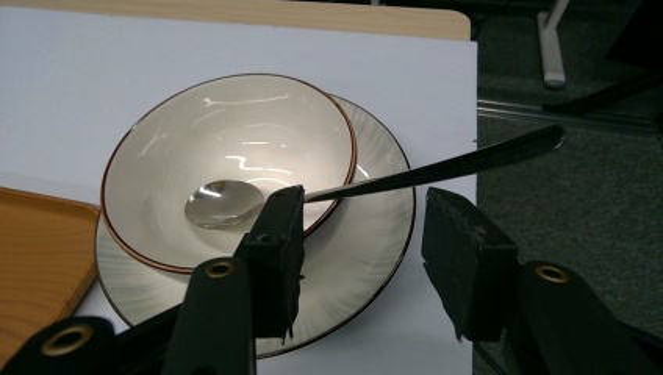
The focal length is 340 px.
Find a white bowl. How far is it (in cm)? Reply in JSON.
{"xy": [252, 128], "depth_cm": 20.2}
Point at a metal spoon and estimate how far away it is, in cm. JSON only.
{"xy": [227, 200], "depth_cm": 19.9}
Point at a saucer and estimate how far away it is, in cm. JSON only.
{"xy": [355, 247], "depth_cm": 19.6}
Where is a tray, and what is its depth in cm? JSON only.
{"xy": [47, 222], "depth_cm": 22.7}
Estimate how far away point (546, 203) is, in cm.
99.1
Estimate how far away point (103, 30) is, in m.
0.37
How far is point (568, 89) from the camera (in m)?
1.26
